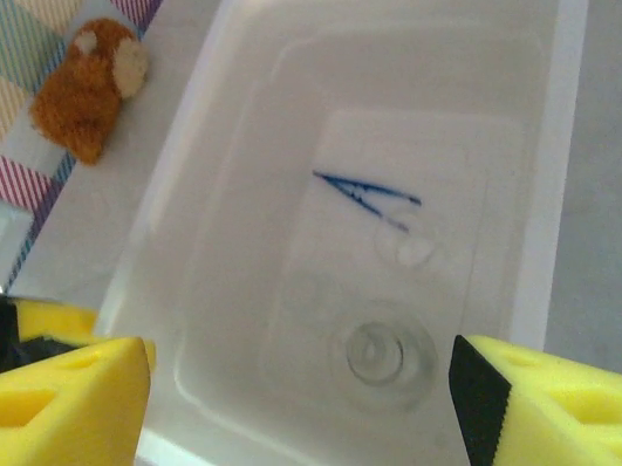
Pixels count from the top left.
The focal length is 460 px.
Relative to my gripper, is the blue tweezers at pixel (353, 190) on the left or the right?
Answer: Right.
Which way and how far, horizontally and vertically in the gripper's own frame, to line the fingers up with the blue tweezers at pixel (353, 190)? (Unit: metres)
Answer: Right: 0.054 m; down: 0.121 m.
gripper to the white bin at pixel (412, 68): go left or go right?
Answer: Right.
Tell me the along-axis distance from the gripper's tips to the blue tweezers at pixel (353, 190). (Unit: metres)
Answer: 0.317 m.
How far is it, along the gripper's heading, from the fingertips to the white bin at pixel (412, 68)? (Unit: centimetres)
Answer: 31.3 cm.
